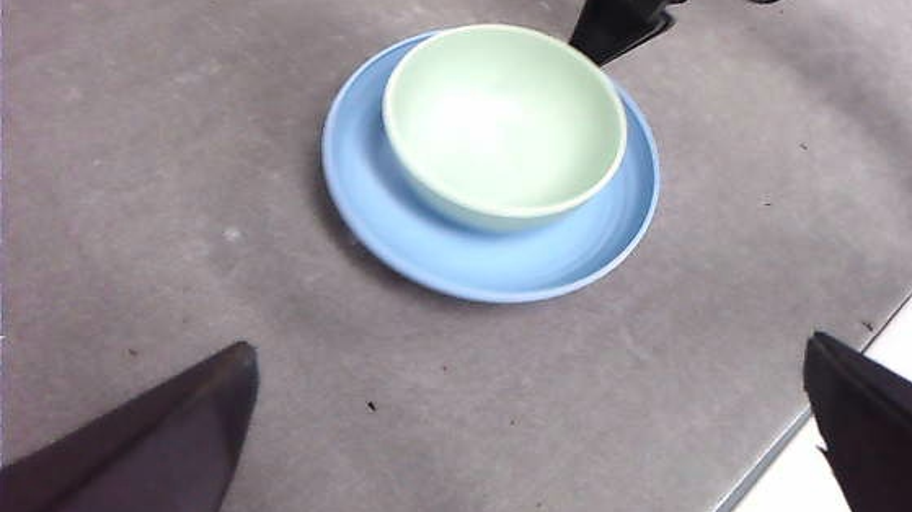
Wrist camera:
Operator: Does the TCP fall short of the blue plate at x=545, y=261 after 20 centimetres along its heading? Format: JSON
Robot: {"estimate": true}
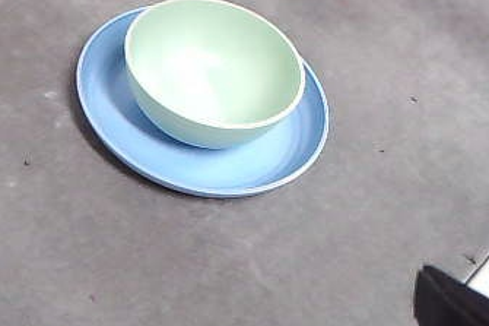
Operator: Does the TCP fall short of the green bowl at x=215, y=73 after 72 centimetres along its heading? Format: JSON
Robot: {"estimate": false}
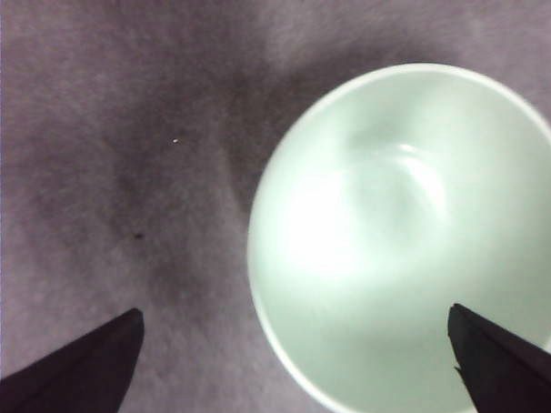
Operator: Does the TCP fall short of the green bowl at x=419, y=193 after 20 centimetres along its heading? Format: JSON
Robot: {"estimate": false}
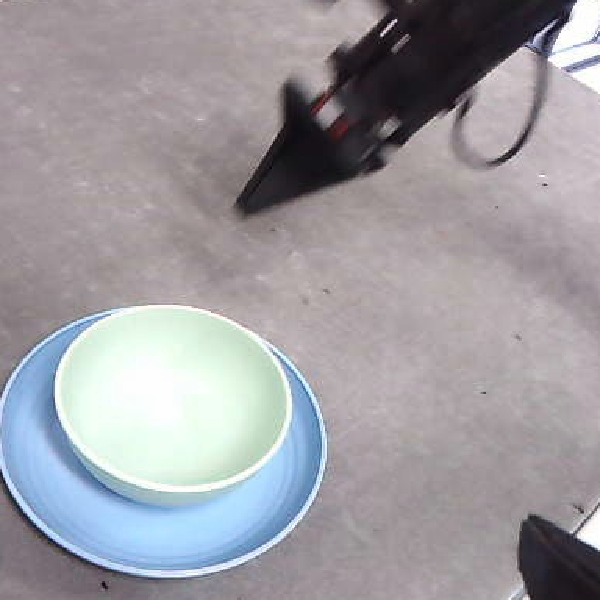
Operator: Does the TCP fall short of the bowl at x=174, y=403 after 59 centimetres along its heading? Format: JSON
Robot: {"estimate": false}
